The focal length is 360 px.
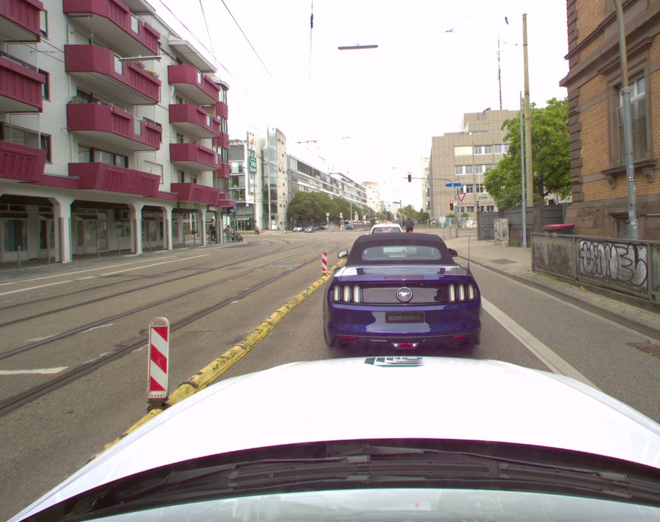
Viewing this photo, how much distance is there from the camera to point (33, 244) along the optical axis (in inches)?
872

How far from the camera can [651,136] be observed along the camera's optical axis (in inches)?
288

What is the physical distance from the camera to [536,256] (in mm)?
8547

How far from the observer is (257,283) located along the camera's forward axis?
32.1 feet

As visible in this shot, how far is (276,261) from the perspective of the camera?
15621 millimetres

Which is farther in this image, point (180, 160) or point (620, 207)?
point (180, 160)

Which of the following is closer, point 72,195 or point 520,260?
point 520,260

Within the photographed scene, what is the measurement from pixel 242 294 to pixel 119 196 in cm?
1735

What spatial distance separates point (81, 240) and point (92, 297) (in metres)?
18.3

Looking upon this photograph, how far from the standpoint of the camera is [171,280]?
1159cm

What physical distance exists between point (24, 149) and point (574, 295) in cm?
1875

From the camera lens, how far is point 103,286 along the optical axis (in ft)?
37.0

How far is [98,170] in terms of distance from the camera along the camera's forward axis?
1864cm

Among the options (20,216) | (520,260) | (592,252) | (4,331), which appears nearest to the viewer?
(592,252)

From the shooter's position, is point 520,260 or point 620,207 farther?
point 520,260

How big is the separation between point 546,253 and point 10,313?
11399 mm

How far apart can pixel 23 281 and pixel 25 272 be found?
129 inches

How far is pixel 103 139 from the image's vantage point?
20.3 metres

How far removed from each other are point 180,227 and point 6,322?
30171 mm

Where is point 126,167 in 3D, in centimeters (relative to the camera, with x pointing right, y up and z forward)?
(-1158, 558, 2272)

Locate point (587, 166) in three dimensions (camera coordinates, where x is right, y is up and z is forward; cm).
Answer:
(835, 298, 1008)

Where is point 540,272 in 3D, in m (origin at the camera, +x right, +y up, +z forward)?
(5.35, -0.31, 8.32)

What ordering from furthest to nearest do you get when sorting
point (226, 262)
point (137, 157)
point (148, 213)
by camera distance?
point (148, 213), point (137, 157), point (226, 262)
